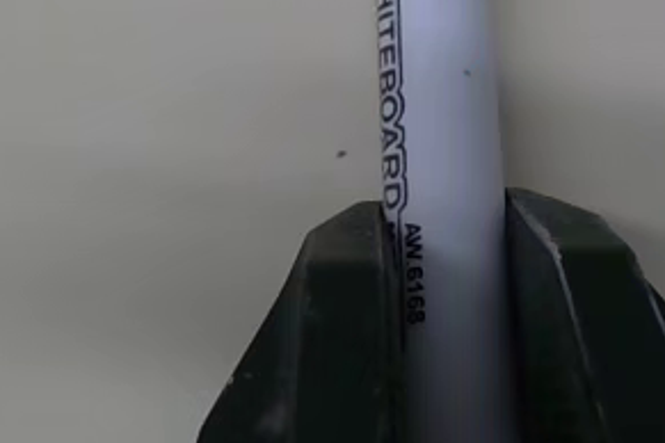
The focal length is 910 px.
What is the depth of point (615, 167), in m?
0.114
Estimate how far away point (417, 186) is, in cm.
9.5
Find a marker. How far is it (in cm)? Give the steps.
Pixel: (433, 23)
Endpoints: (381, 88), (497, 79)
Span in pixels = √((497 - 381)² + (88 - 79)²) = 116 px
Physical span ≈ 1.3 cm
Depth = focal length × physical span / span in pixels = 910 × 1.3 / 116 = 10.2 cm
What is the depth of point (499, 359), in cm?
8.8
